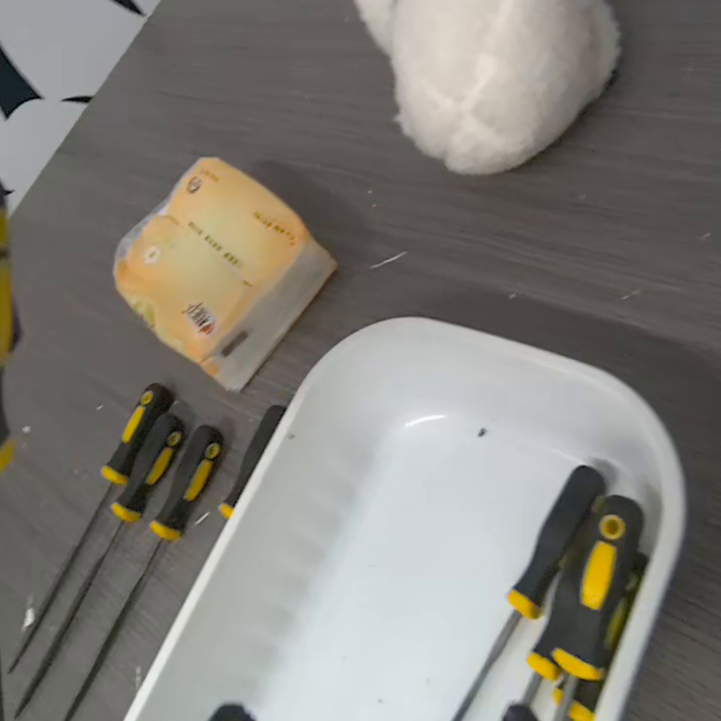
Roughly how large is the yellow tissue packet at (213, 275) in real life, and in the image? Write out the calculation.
True span ≈ 10.4 cm
Edges: (161, 341), (277, 196)
Span in the image = √((277 − 161)² + (341 − 196)²) = 186 px
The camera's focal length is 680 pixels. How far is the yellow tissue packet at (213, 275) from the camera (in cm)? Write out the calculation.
Distance = focal length × true span / span in the image = 680 × 10.4 / 186 = 38.0 cm
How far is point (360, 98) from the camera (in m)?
0.483
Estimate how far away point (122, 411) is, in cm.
45.3
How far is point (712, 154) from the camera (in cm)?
33.6
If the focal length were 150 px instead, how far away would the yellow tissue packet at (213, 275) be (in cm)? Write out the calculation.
Distance = focal length × true span / span in the image = 150 × 10.4 / 186 = 8.4 cm
